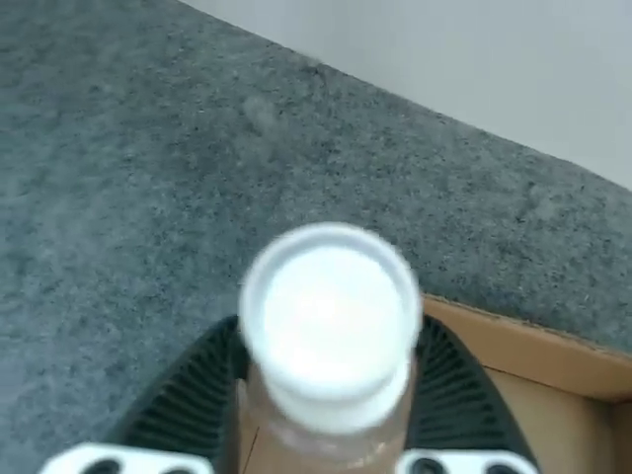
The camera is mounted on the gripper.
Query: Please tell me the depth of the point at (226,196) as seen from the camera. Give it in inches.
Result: 9.0 inches.
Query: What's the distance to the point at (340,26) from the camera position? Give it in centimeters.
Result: 25.6 centimeters.
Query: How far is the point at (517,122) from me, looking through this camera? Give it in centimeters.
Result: 24.8 centimeters.
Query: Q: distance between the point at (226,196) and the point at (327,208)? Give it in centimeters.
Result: 5.2 centimeters.
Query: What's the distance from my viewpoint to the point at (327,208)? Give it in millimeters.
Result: 229 millimeters.
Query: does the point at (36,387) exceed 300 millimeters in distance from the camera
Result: No.
